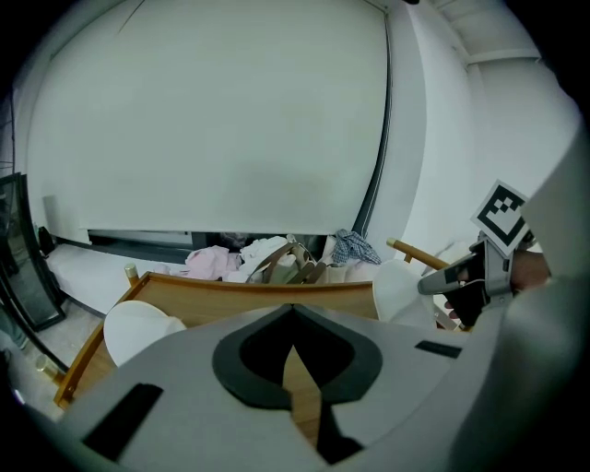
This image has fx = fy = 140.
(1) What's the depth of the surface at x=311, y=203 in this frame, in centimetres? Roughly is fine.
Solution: The camera is 67 centimetres from the surface at x=311, y=203.
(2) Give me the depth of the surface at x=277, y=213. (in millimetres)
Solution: It's about 644 millimetres away.
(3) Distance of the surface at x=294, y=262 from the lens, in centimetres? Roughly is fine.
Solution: Estimated at 57 centimetres.
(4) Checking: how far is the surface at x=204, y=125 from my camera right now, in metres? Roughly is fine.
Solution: Approximately 0.40 metres.
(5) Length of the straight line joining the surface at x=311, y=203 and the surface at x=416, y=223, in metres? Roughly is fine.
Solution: I'd say 0.53 metres.
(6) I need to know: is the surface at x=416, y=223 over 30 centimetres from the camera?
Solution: yep
